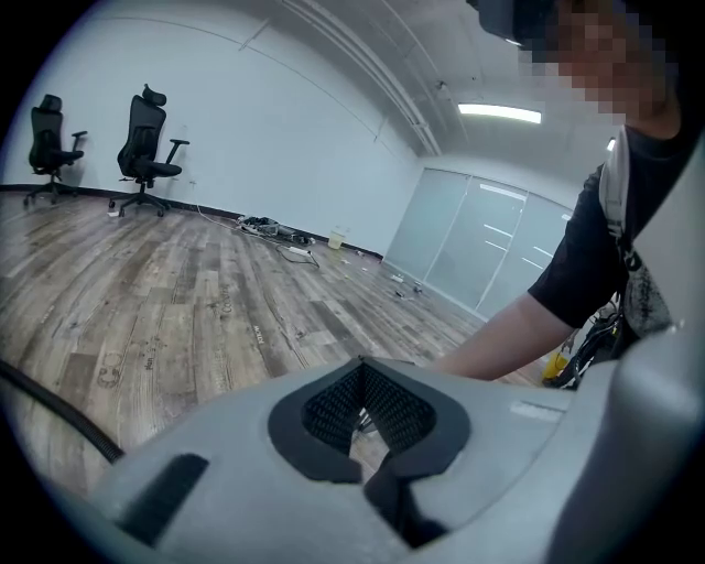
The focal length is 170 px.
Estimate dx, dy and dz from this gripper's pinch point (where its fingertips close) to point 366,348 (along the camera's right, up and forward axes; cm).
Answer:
(2.7, -24.7, 57.6)

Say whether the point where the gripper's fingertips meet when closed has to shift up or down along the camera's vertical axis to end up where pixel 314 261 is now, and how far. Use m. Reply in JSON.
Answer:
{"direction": "up", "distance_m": 0.215}

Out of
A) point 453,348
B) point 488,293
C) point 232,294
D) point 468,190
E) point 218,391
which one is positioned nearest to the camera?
point 218,391

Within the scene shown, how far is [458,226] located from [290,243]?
280.9 cm

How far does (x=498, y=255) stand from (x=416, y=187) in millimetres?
2210

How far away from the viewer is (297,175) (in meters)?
2.027

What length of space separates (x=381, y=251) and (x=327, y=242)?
145.3 cm

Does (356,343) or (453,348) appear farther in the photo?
(453,348)

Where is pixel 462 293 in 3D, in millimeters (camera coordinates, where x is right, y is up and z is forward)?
(1802, -255, 2624)

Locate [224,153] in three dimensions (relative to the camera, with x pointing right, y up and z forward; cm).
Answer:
(-154.0, 144.5, 133.5)

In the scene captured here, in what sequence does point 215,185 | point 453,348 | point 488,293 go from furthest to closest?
1. point 488,293
2. point 215,185
3. point 453,348

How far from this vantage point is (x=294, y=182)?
80.64 inches

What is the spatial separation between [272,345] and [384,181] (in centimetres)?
335.0

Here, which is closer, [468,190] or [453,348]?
[453,348]

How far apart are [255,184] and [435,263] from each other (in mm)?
3175

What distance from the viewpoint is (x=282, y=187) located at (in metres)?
1.987

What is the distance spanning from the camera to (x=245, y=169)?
5.189 feet

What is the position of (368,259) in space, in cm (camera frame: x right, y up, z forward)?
(18.6, 35.2, 297.9)

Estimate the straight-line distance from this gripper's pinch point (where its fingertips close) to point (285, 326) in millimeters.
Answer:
591

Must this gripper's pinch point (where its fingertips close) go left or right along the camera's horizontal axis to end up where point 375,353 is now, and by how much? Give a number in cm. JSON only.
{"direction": "right", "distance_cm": 6.5}

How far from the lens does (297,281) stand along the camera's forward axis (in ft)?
3.326

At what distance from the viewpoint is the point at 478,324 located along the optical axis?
1.959m

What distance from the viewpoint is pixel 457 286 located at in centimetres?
269.1

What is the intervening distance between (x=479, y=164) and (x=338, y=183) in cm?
268.6

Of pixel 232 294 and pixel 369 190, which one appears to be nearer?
pixel 232 294

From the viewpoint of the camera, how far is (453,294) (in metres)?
2.733

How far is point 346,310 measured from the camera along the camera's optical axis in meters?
0.936
